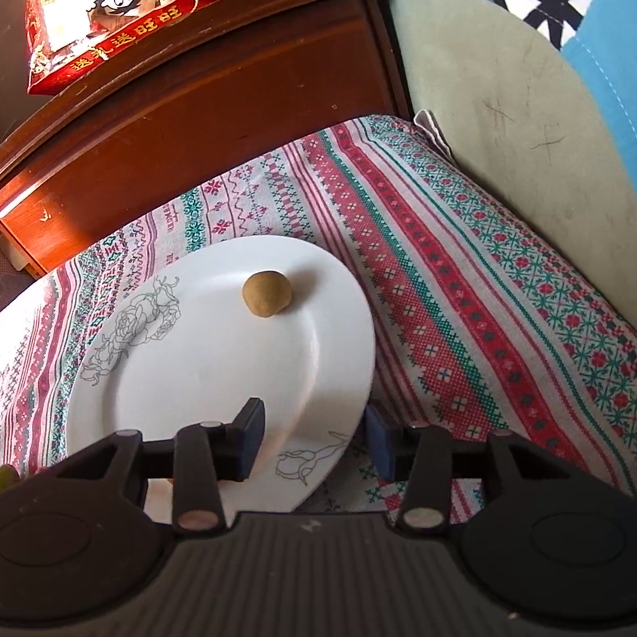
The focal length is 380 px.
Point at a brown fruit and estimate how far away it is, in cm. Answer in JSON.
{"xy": [268, 291], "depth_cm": 20.5}
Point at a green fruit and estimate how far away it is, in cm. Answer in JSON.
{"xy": [5, 476], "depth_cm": 19.5}
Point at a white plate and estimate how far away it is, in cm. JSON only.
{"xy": [182, 353], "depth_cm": 22.6}
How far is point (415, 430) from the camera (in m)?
0.093
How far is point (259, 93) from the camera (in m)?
0.288
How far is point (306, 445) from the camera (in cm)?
15.4
